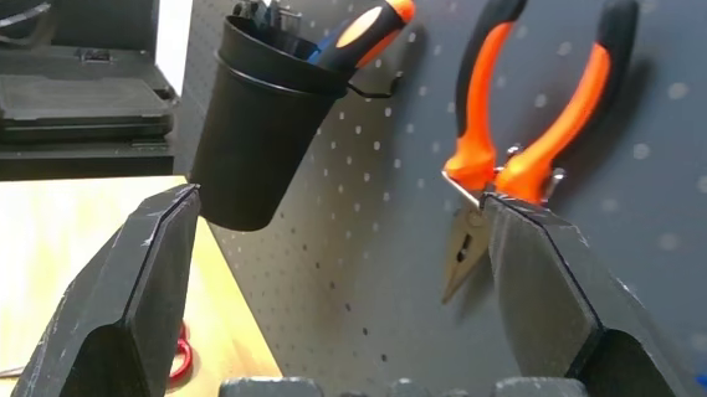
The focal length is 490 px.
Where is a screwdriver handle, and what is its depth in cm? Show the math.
Location: (360, 41)
Edges: (353, 21), (380, 51)
Size in pixels = √((380 - 353)² + (51 - 21)²) = 40 px
Real size ≈ 2.3 cm
Depth = focal length × real size / size in pixels = 490 × 2.3 / 40 = 28.2 cm
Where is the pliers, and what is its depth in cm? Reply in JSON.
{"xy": [528, 175], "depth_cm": 21.0}
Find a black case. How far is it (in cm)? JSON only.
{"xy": [40, 109], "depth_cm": 90.5}
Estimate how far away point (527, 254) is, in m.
0.10
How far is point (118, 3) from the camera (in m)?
1.27
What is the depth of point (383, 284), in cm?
33.0
